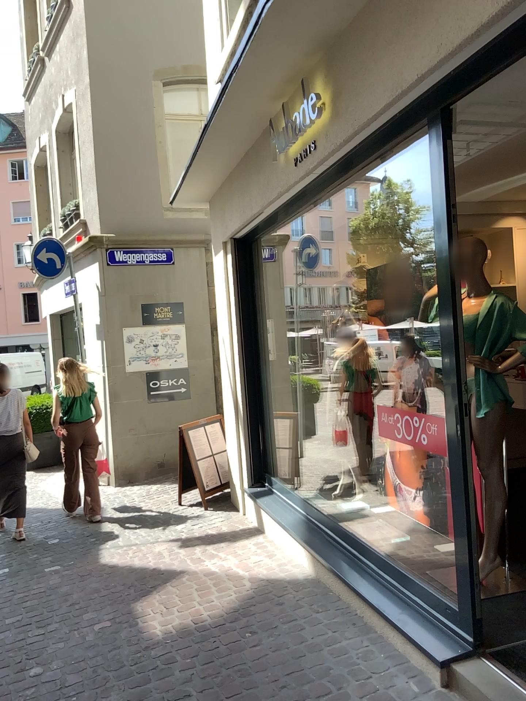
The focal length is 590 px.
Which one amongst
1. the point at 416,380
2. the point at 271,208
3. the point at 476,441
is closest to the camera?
the point at 476,441

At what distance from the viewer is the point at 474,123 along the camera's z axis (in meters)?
2.64

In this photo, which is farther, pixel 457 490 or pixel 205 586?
pixel 205 586

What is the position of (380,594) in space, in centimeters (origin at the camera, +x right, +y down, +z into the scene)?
(58, 122, 291)

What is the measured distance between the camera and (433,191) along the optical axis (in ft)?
7.81

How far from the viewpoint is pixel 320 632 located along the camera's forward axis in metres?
2.88

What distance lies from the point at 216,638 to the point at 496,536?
1.51 m

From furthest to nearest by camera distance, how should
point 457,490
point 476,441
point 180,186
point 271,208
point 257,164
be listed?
point 180,186, point 257,164, point 271,208, point 476,441, point 457,490

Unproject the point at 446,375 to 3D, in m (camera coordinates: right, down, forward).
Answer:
(0.74, 0.11, 2.37)

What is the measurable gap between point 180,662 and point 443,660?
1.23 m

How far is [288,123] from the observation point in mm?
3316

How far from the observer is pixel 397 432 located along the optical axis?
2.84 meters

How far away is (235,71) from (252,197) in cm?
137

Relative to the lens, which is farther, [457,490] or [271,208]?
[271,208]

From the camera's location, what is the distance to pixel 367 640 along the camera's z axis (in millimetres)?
2752

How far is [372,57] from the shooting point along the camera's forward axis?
7.91 feet

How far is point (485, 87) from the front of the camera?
2.20 metres

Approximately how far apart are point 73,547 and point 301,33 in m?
4.17

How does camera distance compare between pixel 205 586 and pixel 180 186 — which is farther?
pixel 180 186

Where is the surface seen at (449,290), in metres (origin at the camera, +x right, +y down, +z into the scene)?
(0.76, -0.24, 2.39)

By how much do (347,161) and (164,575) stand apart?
2889 mm

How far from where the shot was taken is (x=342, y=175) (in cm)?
314

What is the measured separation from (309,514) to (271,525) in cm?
55
